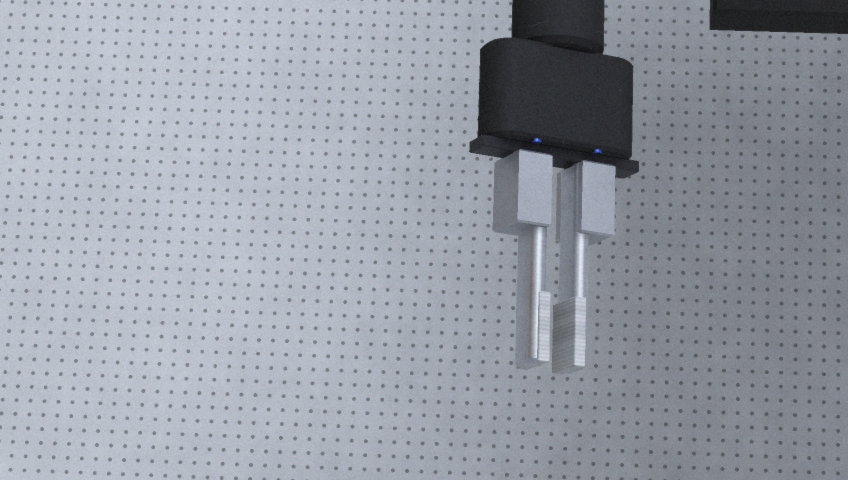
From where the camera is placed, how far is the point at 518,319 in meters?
1.190

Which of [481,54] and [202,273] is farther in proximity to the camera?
[202,273]

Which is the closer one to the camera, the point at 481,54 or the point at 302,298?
the point at 481,54

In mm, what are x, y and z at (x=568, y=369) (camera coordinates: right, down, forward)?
(70, 63, 1190)

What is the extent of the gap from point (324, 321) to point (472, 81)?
0.746 ft

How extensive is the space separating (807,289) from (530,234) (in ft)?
2.490

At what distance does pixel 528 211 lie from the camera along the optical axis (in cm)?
118.5

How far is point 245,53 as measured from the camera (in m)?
1.977

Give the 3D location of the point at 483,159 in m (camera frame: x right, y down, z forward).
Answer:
(0.047, -0.064, 1.946)

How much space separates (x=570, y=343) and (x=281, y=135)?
803 millimetres

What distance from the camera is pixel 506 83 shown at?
47.02 inches

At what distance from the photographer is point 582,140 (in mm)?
1204

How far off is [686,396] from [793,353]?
8.9 cm

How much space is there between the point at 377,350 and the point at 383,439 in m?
0.070

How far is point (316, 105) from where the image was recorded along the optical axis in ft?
6.440

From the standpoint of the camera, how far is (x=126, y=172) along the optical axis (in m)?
1.955

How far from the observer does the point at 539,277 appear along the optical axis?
1.184m

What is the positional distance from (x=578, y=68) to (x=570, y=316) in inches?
4.86

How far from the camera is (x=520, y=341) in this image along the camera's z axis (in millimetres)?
1185

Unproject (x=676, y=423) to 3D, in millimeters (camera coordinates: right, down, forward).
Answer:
(193, 141, 1885)

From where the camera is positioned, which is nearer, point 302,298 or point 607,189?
point 607,189
